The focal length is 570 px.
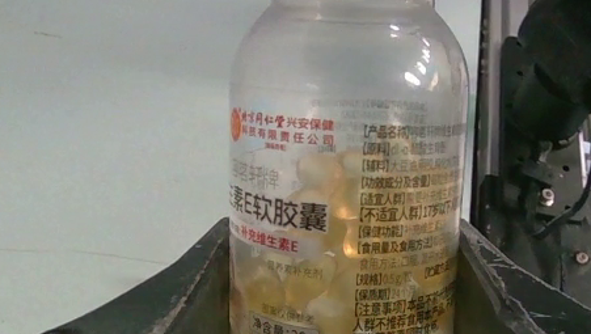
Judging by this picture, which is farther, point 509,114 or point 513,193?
point 509,114

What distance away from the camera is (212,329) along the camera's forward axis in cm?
10.0

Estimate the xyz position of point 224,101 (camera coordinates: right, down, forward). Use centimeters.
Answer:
(-5.9, -5.6, 49.4)

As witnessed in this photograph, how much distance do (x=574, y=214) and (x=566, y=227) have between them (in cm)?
1.3

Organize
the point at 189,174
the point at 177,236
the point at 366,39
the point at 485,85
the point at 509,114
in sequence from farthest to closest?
the point at 485,85 → the point at 509,114 → the point at 189,174 → the point at 177,236 → the point at 366,39

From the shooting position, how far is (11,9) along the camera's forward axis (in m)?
0.540

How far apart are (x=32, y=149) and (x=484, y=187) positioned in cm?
36.0

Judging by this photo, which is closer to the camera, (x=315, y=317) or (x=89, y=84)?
(x=315, y=317)

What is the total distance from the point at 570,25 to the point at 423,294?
0.343m

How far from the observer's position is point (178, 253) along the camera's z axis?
0.416 meters

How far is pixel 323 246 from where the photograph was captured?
104 mm

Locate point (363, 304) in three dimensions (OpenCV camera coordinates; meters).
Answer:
(0.013, 0.026, 0.104)

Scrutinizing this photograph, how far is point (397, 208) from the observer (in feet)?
0.336

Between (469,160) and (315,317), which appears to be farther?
(469,160)

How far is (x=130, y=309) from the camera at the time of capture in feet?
0.294

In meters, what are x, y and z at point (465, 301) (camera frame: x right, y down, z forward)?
(0.033, 0.026, 0.106)

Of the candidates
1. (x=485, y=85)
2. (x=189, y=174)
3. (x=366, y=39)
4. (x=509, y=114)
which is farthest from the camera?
(x=485, y=85)

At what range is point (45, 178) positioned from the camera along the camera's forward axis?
17.50 inches

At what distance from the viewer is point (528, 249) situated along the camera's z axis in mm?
423

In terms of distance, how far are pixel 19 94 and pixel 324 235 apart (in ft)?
1.487

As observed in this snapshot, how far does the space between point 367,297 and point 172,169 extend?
367 mm

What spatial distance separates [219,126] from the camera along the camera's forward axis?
1.569 ft

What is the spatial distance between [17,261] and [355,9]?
37.8 cm
